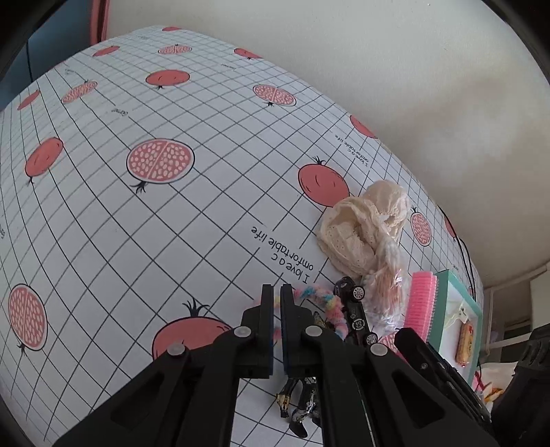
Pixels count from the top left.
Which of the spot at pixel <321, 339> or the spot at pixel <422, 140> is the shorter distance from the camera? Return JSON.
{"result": "spot at pixel <321, 339>"}

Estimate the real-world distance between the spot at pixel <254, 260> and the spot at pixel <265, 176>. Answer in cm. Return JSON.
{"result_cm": 8.9}

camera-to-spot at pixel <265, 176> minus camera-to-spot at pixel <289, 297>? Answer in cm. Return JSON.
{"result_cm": 10.4}

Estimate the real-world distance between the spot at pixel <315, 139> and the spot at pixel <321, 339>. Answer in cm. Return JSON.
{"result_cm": 26.1}

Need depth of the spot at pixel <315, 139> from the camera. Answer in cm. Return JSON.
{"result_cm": 26.5}

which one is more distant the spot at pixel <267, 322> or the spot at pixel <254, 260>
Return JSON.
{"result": "spot at pixel <254, 260>"}

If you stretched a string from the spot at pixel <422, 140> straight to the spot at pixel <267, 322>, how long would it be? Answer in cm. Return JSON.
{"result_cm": 47.7}

